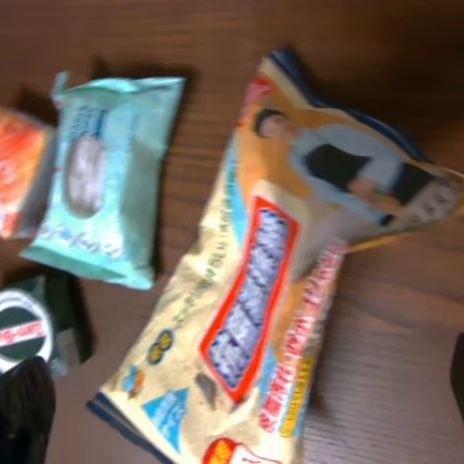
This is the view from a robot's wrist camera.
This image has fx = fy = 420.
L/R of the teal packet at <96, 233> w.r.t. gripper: Left.
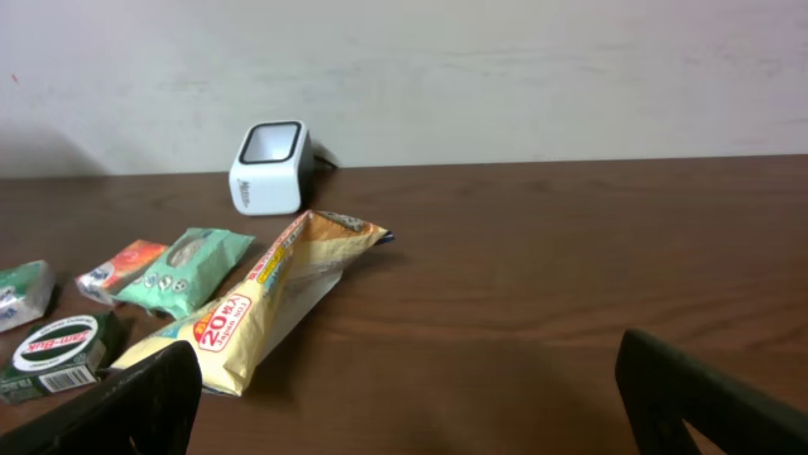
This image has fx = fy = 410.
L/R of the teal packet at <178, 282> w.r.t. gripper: Left.
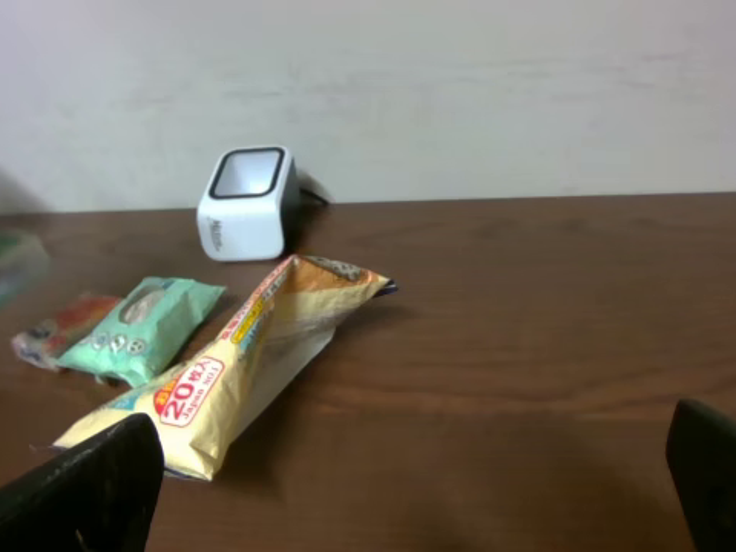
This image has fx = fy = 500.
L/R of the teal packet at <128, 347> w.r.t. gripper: Left.
